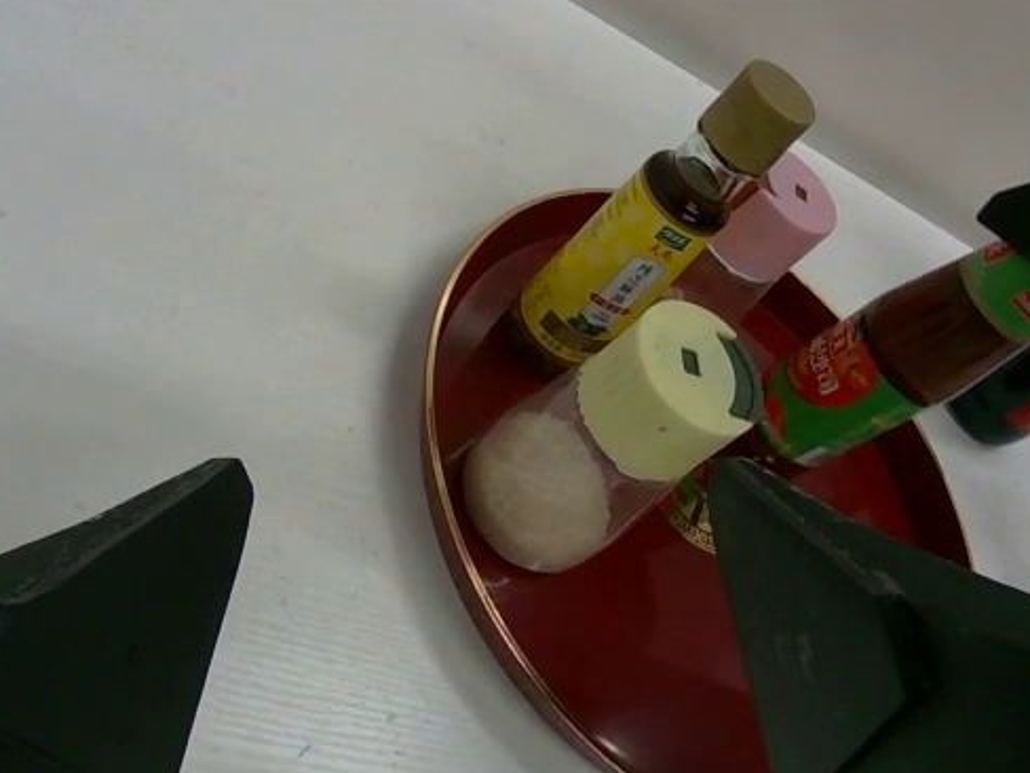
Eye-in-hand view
the amber yellow-labelled bottle grasp width: 4 centimetres
physical length of the amber yellow-labelled bottle: 15 centimetres
